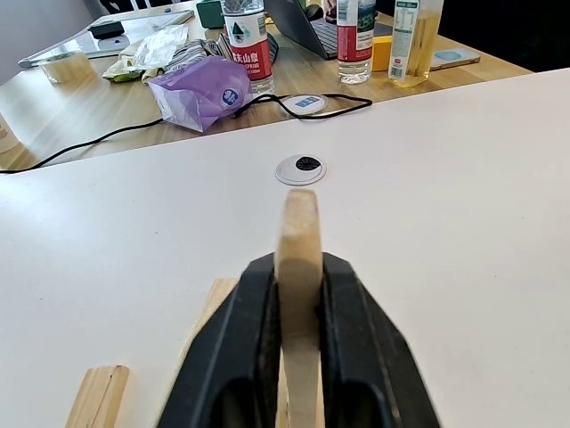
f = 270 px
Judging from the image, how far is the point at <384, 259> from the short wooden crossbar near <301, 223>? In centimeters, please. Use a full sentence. The estimated distance from the short wooden crossbar near <301, 223> to the point at <384, 259> is 16.7 centimeters.
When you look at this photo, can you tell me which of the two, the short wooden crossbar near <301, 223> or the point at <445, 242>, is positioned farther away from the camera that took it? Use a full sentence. Of the short wooden crossbar near <301, 223> and the point at <445, 242>, the one sitting further away is the point at <445, 242>.
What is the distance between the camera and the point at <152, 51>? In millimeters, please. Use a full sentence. Seen from the camera, the point at <152, 51> lies at a depth of 668 millimeters.
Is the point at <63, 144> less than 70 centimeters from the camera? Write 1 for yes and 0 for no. 1
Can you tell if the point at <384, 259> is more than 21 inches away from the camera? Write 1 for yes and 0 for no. 0
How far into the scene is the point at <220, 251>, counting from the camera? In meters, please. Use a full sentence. The range from the camera to the point at <220, 251> is 0.250 meters.
